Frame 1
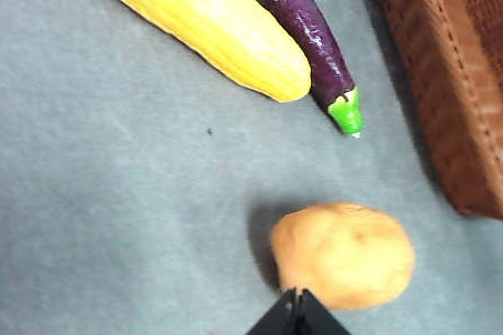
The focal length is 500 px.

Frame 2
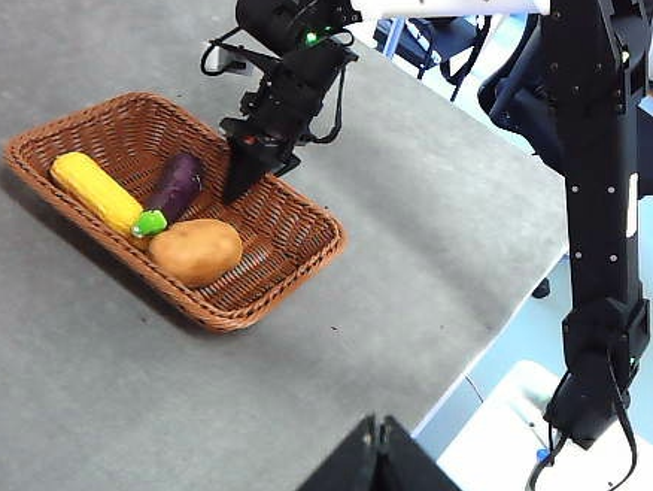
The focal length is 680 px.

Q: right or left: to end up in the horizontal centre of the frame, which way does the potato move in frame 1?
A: left
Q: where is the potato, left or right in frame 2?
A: left
